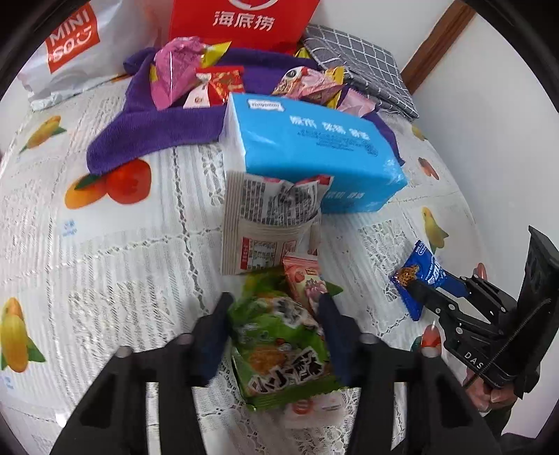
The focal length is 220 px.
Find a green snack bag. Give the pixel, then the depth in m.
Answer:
[280,354], 0.095 m

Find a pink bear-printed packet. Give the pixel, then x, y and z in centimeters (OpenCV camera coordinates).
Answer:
(303,280), at (1.7, 2.3, 13.1)

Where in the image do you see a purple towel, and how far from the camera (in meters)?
(154, 130), 0.142 meters

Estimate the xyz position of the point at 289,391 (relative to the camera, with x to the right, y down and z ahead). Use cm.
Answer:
(0.7, 7.7, 9.3)

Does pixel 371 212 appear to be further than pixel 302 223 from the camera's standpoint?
Yes

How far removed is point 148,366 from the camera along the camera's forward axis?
6.2 centimetres

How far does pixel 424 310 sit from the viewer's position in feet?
0.604

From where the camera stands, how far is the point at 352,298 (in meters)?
0.162

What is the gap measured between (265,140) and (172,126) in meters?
0.094

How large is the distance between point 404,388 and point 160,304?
0.220 metres

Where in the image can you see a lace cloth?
[105, 245]

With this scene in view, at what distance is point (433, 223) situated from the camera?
0.252 meters

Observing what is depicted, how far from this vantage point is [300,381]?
0.093m

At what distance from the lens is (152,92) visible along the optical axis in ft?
0.553

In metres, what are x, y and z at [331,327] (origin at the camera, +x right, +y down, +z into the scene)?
(0.024, 0.037, 0.086)

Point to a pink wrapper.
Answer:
(175, 70)

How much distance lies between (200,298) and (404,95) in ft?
2.073

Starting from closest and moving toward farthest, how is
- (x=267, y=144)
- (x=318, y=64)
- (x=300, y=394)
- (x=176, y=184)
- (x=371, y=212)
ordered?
(x=300, y=394) < (x=267, y=144) < (x=176, y=184) < (x=371, y=212) < (x=318, y=64)

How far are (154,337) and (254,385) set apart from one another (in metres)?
0.067

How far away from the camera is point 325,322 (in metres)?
0.093

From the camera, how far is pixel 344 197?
168 mm

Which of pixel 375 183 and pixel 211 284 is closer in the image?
pixel 211 284

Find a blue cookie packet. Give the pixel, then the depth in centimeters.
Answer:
(419, 277), 16.8 centimeters
